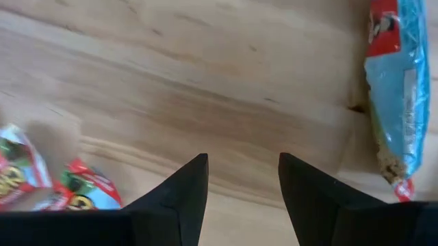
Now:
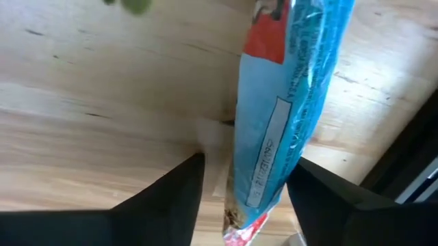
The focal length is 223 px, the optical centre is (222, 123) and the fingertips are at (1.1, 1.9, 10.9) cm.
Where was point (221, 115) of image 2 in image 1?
[347, 101]
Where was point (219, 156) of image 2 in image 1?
[344, 135]
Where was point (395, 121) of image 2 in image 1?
out of view
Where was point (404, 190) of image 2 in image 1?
out of view
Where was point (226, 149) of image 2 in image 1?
[350, 129]
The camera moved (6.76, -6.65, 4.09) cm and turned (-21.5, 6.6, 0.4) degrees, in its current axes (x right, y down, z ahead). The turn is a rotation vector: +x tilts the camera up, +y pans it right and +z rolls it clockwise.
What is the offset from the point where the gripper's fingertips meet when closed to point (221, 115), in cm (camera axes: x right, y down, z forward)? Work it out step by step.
In image 1: (347, 101)
Lens distortion: small
Without the rotation = (347, 101) rotated by (21.5, -6.6, -0.4) degrees = (326, 12)
Disparity in x = 326 − 221 = 105 px
Pixels from centre = 326 − 222 = 104 px
Depth = (focal length × move right − pixels from centre × move ahead) / disparity = (223 × 6.76 − 104 × 4.09) / 105 = (1507.48 − 425.36) / 105 = 1082.12 / 105 = 10.3 cm
Right of the camera = (x − centre x) × depth / focal length = (221 − 222) × 10.3 / 223 = 0.0 cm
Down from the camera = (y − centre y) × depth / focal length = (115 − 123) × 10.3 / 223 = -0.4 cm
Offset = (right, down, depth) − fingertips = (0.0, -0.4, 10.3) − (1.1, 1.9, 10.9) = (-1.1, -2.3, -0.6) cm
Between the fingers? no
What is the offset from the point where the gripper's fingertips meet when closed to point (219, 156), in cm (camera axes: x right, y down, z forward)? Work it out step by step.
In image 1: (344, 135)
Lens distortion: small
Without the rotation = (344, 135) rotated by (21.5, -6.6, -0.4) degrees = (317, 50)
Disparity in y = 50 − 156 = -106 px
Pixels from centre = 50 − 123 = -73 px
Depth = (focal length × move down − pixels from centre × move ahead) / disparity = (223 × (-6.65) − (-73) × 4.09) / (-106) = (-1482.95 − (-298.57)) / (-106) = -1184.38 / (-106) = 11.2 cm
Right of the camera = (x − centre x) × depth / focal length = (219 − 222) × 11.2 / 223 = -0.2 cm
Down from the camera = (y − centre y) × depth / focal length = (156 − 123) × 11.2 / 223 = 1.7 cm
Offset = (right, down, depth) − fingertips = (-0.2, 1.7, 11.2) − (1.1, 1.9, 10.9) = (-1.3, -0.2, 0.3) cm
Between the fingers? yes
